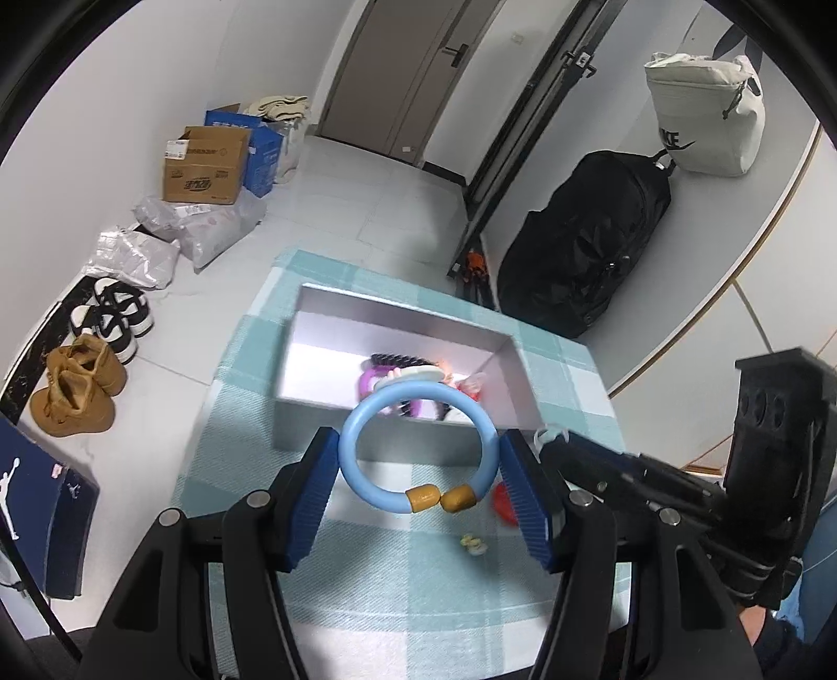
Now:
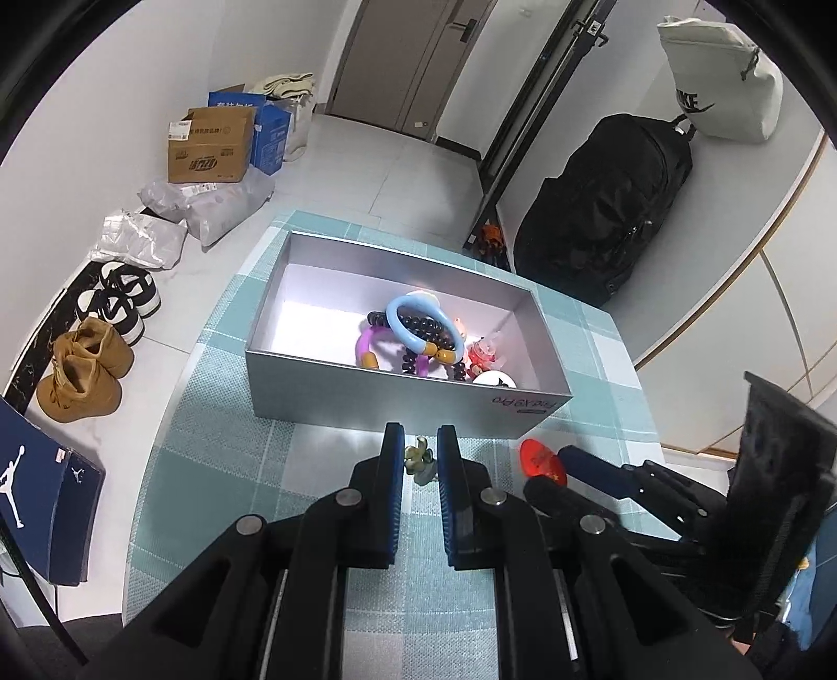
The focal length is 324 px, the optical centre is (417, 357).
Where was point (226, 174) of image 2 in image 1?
[220, 196]
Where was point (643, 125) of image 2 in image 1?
[625, 162]
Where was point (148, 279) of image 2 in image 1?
[142, 298]
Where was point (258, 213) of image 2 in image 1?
[250, 236]
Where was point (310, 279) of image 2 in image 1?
[319, 325]
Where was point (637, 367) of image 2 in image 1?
[611, 396]
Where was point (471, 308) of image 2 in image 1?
[458, 350]
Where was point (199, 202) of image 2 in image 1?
[193, 223]
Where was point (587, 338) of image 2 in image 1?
[564, 371]
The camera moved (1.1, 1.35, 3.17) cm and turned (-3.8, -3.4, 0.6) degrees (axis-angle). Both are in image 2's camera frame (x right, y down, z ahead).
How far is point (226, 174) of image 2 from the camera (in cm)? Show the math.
Same point in image 1: (220, 196)
Lens distortion: too large to triangulate
Depth ≈ 73.7 cm
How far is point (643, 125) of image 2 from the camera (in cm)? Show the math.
Same point in image 1: (625, 162)
Lens distortion: too large to triangulate
Depth ≈ 33.7 cm
